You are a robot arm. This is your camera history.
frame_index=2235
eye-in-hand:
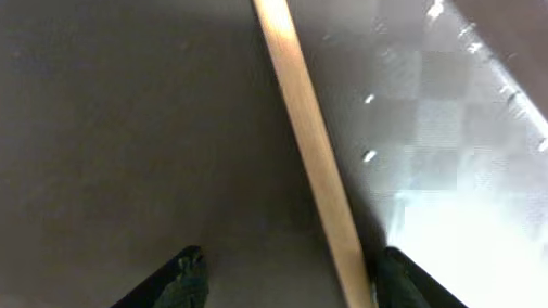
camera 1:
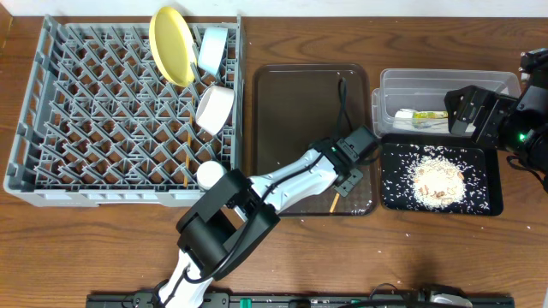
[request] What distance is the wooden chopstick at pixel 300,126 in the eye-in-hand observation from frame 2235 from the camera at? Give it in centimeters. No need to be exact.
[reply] 9 cm
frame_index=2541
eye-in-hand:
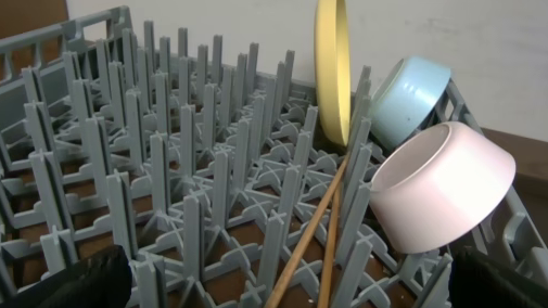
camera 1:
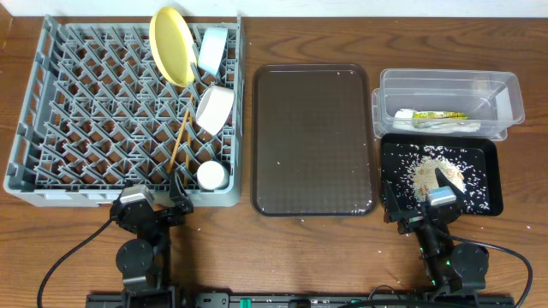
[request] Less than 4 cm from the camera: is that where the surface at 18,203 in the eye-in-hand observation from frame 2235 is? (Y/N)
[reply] N
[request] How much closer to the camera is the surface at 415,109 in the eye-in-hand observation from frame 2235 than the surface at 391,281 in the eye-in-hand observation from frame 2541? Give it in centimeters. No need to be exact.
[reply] 20 cm
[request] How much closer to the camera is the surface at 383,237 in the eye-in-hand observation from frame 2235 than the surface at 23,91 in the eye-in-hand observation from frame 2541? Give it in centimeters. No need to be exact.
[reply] 29 cm
